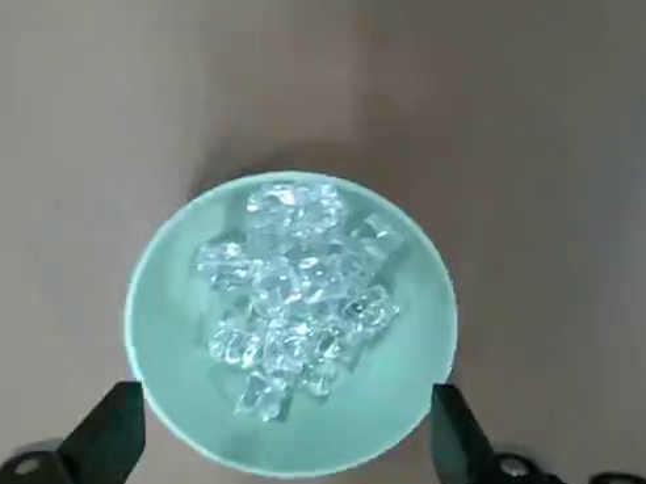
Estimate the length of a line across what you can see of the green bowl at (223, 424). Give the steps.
Actual size ≈ 13.4 cm
Edge pixels: (125, 325), (457, 325)
Apparent size = 457 - 125 = 332 px
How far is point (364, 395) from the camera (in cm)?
24.3
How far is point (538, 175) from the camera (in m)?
0.24
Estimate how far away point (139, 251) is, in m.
0.25
